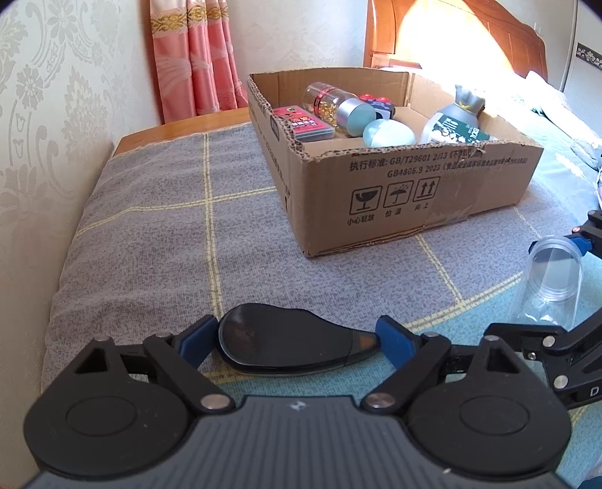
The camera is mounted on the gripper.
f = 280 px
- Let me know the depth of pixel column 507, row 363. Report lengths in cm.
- approx. 6.8 centimeters
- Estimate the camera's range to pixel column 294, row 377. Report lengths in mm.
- approx. 138 millimeters
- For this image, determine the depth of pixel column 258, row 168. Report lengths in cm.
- approx. 26.8 centimeters
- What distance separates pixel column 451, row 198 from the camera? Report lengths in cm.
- approx. 18.9 centimeters
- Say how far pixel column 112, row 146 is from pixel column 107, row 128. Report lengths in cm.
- approx. 3.2 centimeters
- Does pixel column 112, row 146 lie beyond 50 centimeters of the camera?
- no
